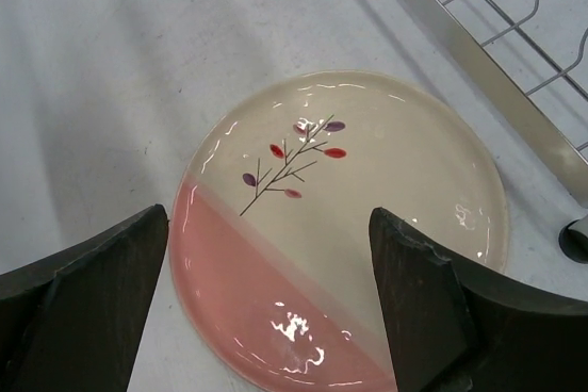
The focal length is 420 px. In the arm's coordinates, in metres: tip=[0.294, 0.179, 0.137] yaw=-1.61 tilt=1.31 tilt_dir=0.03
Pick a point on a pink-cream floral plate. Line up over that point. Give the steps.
Pink-cream floral plate: at (286, 181)
Spot straight below the gripper: (324, 275)
Gap right in the image ≈ -0.025 m
Gap up in the image ≈ 0.064 m
Image right, in the arm's axes = (cos(yaw), sin(yaw)) = (cos(-1.61), sin(-1.61)) = (-0.039, -0.999)
Image up, in the arm's axes = (-sin(yaw), cos(yaw)) = (0.999, -0.039)
Move = gap right × image right + gap up × image up = -0.025 × (-0.039, -0.999) + 0.064 × (0.999, -0.039) = (0.065, 0.022) m
Target = tip + move = (0.294, 0.179) + (0.065, 0.022) = (0.359, 0.201) m
Length of the move = √(0.065² + 0.022²) = 0.069 m
Lined up before moving (within 0.02 m)? 0.069 ≥ 0.02, so no
